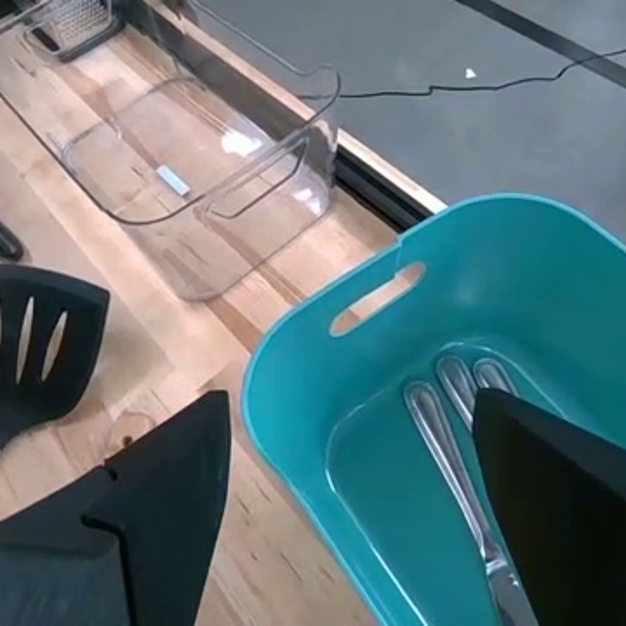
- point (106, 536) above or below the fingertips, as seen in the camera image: Below
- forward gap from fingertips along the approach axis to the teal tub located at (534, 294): 20.3 centimetres
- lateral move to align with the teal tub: Right: 11.7 centimetres
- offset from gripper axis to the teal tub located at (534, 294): Right: 11.7 centimetres / down: 4.4 centimetres
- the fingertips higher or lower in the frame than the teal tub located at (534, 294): Lower
